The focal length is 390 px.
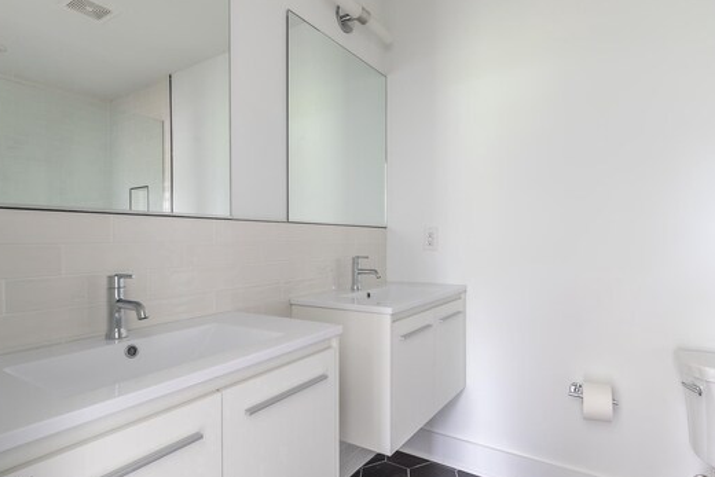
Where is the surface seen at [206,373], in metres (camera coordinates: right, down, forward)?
(-0.30, 0.27, 0.80)

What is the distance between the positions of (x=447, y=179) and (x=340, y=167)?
0.57 m

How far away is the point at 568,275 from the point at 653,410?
2.04 ft

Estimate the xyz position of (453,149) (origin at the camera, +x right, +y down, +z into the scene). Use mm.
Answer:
(509, -473, 2058)

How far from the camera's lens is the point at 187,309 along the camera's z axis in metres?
1.29

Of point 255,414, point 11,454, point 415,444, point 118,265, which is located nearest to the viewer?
point 11,454

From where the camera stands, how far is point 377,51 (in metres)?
2.27

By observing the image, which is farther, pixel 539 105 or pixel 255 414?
pixel 539 105

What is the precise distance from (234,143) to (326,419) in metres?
0.99

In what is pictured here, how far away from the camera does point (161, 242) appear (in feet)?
4.04

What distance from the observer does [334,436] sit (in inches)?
45.5

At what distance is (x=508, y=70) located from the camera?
1895 mm

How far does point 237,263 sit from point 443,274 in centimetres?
111

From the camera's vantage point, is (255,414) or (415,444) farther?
(415,444)

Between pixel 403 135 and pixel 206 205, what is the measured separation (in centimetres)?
126

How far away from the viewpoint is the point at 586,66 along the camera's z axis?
1704 mm

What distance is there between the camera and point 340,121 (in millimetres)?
2048

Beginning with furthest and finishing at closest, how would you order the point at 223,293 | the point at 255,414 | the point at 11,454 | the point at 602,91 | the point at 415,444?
the point at 415,444
the point at 602,91
the point at 223,293
the point at 255,414
the point at 11,454

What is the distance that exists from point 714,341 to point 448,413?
1.20 m

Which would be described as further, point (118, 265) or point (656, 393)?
point (656, 393)

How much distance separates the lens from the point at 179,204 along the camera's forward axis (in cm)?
128

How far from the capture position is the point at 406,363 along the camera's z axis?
151 centimetres

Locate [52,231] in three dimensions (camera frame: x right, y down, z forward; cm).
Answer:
(-75, -2, 101)
